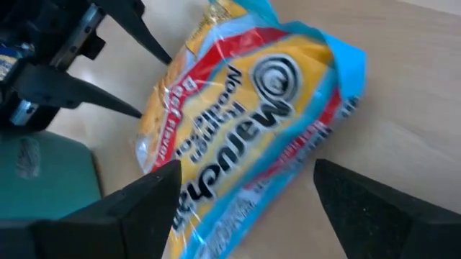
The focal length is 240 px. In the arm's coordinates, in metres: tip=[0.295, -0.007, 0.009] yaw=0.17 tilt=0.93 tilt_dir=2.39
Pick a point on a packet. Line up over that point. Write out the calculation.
Packet: at (245, 122)
Spot straight below the gripper: (252, 169)
Gap right in the picture ≈ 0.002 m
Gap up in the picture ≈ 0.020 m
Picture right, in the arm's axes = (cos(yaw), sin(yaw)) = (cos(0.17), sin(0.17)) = (0.986, 0.169)
Picture up, in the arm's axes = (-sin(yaw), cos(yaw)) = (-0.169, 0.986)
Move = gap right × picture right + gap up × picture up = 0.002 × (0.986, 0.169) + 0.020 × (-0.169, 0.986) = (-0.001, 0.020) m
Target = tip + move = (0.295, -0.007) + (-0.001, 0.020) = (0.294, 0.013) m
Length of the move = √((-0.001)² + 0.020²) = 0.02002 m
Lined up before moving (within 0.02 m)? 0.02002 ≥ 0.02, so no
